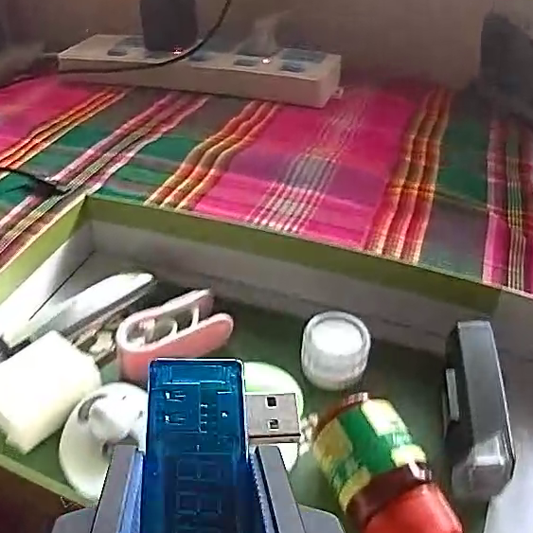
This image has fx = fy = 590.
### Suppose the blue USB meter and the white round cap at (337, 343) were aligned directly in front of the lens, one behind the other. Which would be hidden, the white round cap at (337, 343) or the blue USB meter?
1) the blue USB meter
2) the white round cap
2

### Pushing the blue USB meter in a straight line until it touches the white round cap at (337, 343): which way does the blue USB meter travel in the camera's view, left or right?
1) left
2) right
2

### If the white round cap at (337, 343) and the blue USB meter traded places in a tray, with the blue USB meter moving to where the white round cap at (337, 343) is, which way in the image would the blue USB meter move, right or left?
1) left
2) right
2

### In a depth visualization where nearer surfaces are drawn brighter, which would appear darker, the blue USB meter or the white round cap at (337, 343)?
1) the blue USB meter
2) the white round cap
2

